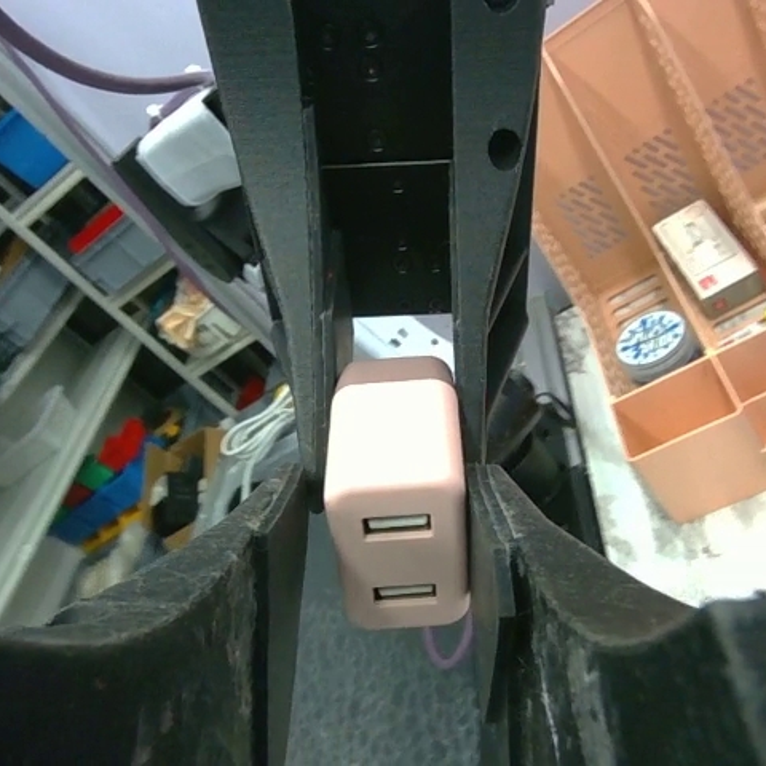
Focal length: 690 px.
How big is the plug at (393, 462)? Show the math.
True span ≈ 5.5 cm
Opposite edges: (390, 360), (399, 628)
Apparent span = √((399 − 390)² + (628 − 360)²) = 268 px
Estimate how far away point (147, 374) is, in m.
2.912
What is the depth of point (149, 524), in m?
2.457
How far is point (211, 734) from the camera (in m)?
0.073
